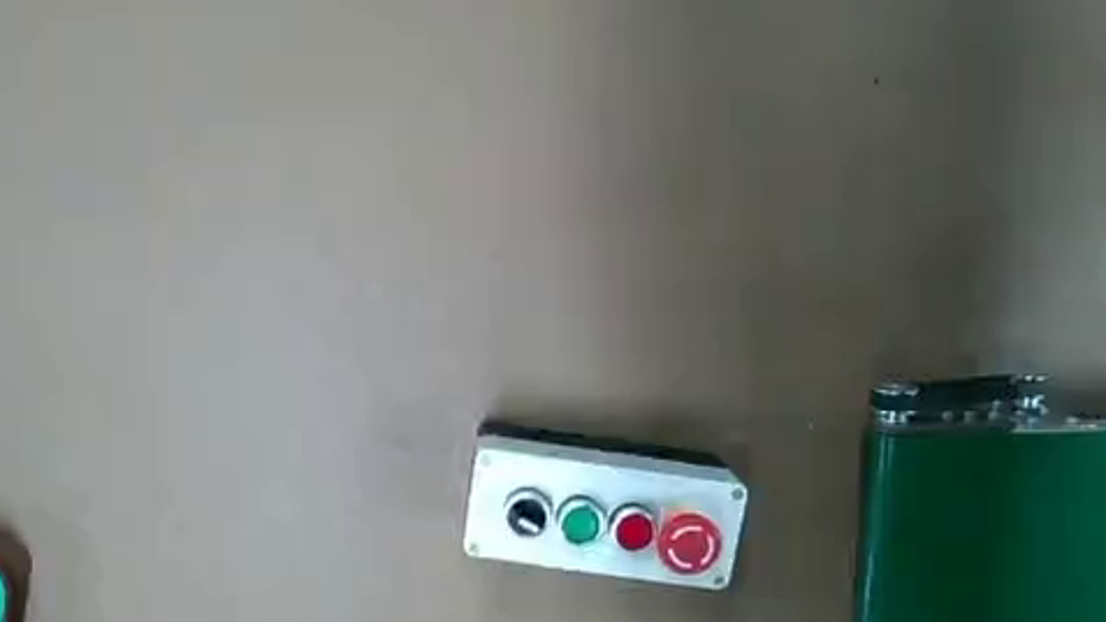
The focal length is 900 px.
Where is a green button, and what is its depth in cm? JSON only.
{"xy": [583, 521], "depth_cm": 55.2}
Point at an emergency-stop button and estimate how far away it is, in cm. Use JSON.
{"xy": [689, 544], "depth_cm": 54.4}
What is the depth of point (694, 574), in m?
0.546
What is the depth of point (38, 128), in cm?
58.3
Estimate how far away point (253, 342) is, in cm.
61.0
